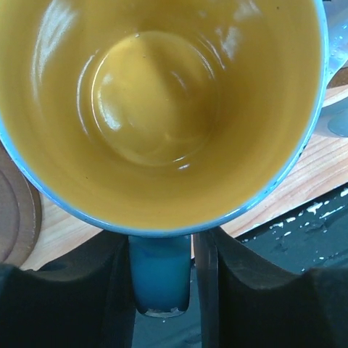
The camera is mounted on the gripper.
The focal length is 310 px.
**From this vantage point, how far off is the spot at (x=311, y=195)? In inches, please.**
8 inches

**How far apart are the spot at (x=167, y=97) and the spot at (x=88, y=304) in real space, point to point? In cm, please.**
9 centimetres

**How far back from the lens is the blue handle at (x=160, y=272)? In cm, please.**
10 centimetres

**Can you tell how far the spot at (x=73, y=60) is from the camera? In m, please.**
0.11 metres

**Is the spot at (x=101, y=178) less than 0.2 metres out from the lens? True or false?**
True

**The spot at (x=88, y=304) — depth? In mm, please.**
59 millimetres

